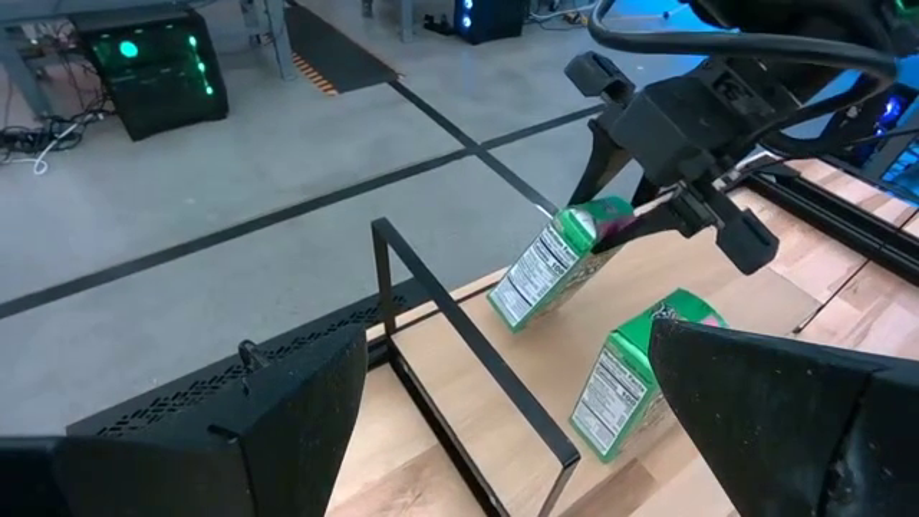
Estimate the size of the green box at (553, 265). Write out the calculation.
Actual size ≈ 14.0 cm
Edges: (501, 318), (621, 198)
Size in the image = √((621 - 501)² + (318 - 198)²) = 170 px
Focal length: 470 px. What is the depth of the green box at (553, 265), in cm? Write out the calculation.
Distance from the camera = focal length · actual size / size in the image = 470 · 14.0 / 170 = 38.7 cm
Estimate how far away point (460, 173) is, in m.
2.169
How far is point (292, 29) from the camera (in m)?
3.323
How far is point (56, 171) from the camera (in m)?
2.013
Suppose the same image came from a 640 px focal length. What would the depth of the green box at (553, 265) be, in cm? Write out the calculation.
Distance from the camera = focal length · actual size / size in the image = 640 · 14.0 / 170 = 52.7 cm
